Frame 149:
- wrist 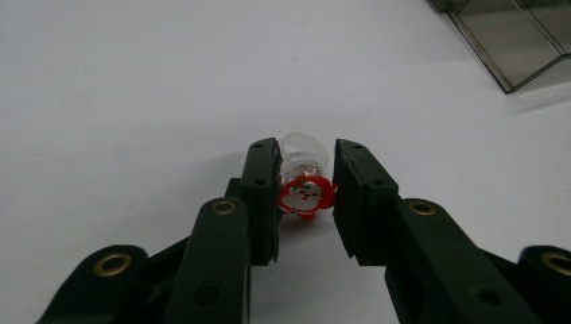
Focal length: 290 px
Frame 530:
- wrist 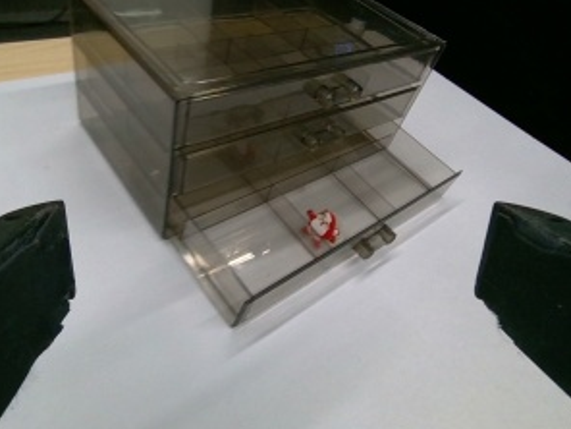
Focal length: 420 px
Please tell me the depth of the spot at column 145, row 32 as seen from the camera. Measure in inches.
8.9 inches
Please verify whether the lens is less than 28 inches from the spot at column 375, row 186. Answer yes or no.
yes
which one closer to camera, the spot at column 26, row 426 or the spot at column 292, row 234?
the spot at column 26, row 426
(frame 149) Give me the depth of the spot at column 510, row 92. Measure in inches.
6.8 inches
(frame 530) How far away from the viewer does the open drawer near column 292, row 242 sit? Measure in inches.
11.3 inches
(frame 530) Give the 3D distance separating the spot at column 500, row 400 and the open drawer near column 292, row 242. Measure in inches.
6.0 inches
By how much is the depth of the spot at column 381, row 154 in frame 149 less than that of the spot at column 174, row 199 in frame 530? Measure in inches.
3.9 inches
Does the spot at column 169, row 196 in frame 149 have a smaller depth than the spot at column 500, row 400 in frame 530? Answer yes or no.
yes
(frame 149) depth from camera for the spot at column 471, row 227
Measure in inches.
5.0 inches
